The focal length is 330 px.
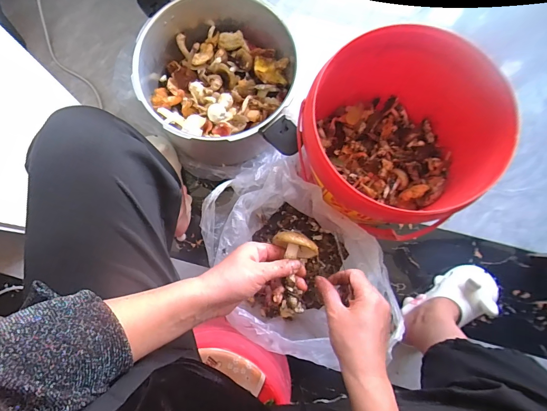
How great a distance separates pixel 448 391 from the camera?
43.5 centimetres

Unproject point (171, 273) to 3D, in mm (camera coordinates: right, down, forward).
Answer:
(-131, 87, 413)

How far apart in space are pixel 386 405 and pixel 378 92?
2.026 ft

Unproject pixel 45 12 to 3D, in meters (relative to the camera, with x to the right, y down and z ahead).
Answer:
(-0.634, -0.536, 0.869)

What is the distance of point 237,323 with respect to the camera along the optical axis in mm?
597

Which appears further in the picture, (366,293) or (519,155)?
(519,155)

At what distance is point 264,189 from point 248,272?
0.883 feet

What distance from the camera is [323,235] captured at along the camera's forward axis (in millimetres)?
750

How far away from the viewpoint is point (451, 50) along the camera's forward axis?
24.75 inches

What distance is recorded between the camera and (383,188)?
2.311 ft

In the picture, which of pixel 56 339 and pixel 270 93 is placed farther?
pixel 270 93

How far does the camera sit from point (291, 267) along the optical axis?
40.3 cm

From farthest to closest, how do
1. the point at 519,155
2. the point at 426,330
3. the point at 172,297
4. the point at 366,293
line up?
the point at 519,155 → the point at 426,330 → the point at 366,293 → the point at 172,297

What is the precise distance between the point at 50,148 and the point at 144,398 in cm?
27.6

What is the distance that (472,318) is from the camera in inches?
29.08

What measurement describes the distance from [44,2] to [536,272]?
1.396 metres

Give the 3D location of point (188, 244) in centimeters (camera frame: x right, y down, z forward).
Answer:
(-20.8, 9.4, 79.2)

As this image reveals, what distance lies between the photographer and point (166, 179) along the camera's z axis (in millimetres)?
434

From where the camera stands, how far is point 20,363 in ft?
0.837

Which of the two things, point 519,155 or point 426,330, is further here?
point 519,155

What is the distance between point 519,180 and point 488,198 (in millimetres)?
73

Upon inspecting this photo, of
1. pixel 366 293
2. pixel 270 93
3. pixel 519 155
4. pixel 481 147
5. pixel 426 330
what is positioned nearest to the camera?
pixel 366 293

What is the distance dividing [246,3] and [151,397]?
753mm
